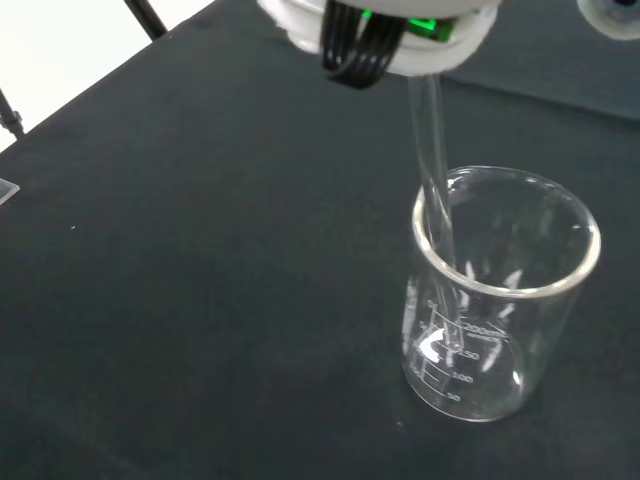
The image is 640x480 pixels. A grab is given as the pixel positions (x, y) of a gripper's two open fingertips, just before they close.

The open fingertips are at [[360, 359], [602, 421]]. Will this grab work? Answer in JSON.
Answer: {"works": false, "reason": "misses"}

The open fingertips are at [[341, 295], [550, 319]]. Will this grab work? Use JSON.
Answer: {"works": false, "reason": "finger_hits_object"}

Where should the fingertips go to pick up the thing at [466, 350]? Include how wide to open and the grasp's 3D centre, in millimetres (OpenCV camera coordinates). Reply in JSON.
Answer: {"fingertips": [[382, 246], [607, 305]], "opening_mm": 90, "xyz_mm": [67, 14, 249]}

